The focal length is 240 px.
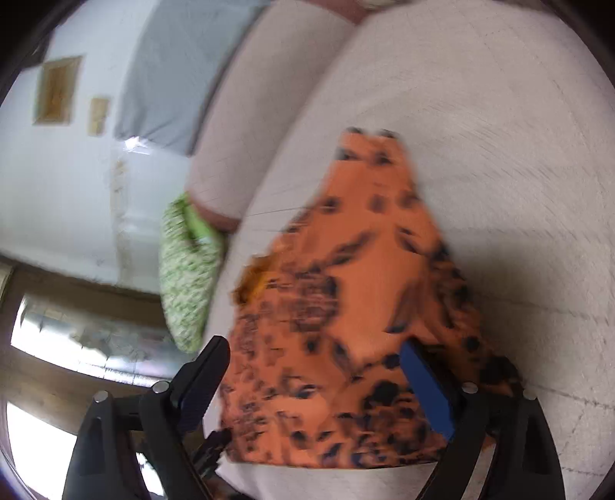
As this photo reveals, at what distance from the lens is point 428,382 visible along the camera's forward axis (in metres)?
0.079

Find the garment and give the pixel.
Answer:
(346, 308)

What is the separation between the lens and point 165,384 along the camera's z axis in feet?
0.224

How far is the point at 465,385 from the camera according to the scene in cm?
6.7

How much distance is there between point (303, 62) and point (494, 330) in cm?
58.5

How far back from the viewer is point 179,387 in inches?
2.72

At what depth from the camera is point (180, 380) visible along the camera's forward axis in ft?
0.241

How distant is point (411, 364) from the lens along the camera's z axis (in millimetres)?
100

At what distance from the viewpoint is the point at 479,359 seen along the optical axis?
0.088m

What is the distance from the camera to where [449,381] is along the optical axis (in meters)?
0.072

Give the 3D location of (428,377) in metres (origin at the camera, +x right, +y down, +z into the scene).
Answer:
(0.050, 0.046, 0.081)

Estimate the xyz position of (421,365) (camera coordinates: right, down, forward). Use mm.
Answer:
(51, 45, 91)

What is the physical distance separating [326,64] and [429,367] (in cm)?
57.6
